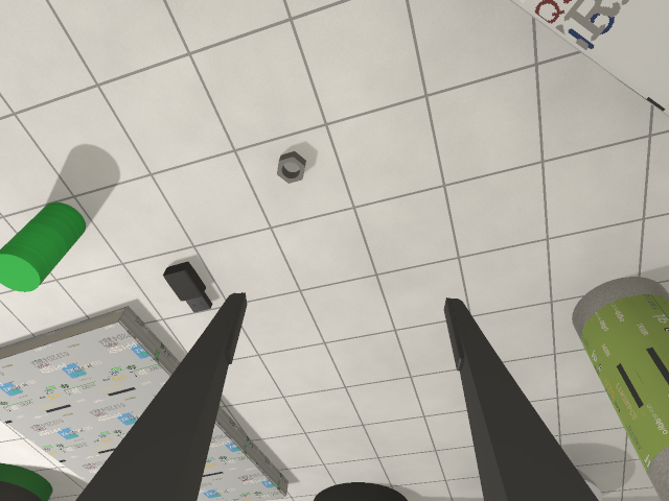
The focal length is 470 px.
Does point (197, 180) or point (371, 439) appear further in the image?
point (371, 439)

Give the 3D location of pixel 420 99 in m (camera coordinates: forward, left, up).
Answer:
(0.212, -0.039, 0.068)

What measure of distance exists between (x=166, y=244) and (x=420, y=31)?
0.568 feet

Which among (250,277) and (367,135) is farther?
(250,277)

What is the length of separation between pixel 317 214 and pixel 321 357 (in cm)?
11.4

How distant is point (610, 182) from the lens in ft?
0.76

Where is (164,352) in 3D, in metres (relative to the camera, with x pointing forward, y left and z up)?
(0.317, 0.114, -0.068)

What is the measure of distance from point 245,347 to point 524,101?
22.2 cm

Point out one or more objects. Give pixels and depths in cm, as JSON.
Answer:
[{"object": "nut", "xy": [287, 174], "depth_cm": 23.4}, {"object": "book", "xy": [104, 396], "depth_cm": 33.3}, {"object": "cylinder", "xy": [40, 246], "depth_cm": 22.8}, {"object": "plug", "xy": [187, 286], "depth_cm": 27.4}]

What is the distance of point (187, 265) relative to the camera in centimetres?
27.1

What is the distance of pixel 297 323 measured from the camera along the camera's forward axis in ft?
0.98

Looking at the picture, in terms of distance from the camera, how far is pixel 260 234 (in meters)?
0.26

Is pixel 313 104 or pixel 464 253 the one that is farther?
pixel 464 253

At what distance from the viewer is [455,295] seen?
0.920 feet

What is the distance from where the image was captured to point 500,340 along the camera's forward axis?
0.988 feet

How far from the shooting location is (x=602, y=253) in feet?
0.84

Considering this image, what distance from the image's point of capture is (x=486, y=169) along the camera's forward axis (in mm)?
231

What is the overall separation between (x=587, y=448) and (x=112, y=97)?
1.320ft
